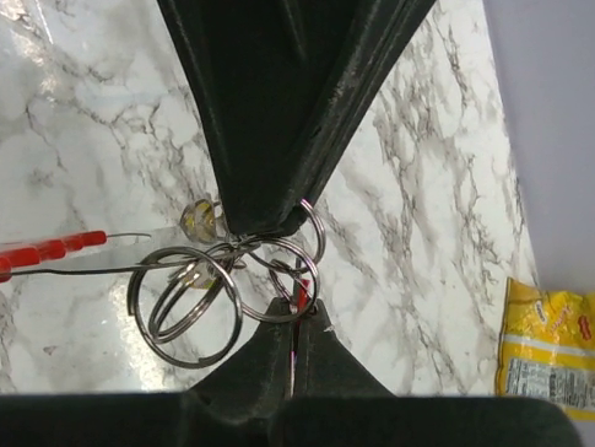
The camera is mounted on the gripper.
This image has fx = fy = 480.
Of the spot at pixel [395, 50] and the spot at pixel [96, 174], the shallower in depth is the spot at pixel [395, 50].
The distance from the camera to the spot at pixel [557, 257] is sixty-five centimetres.
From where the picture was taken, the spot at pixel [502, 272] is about sixty-three centimetres away.
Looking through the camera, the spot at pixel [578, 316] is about sixty-two centimetres away.
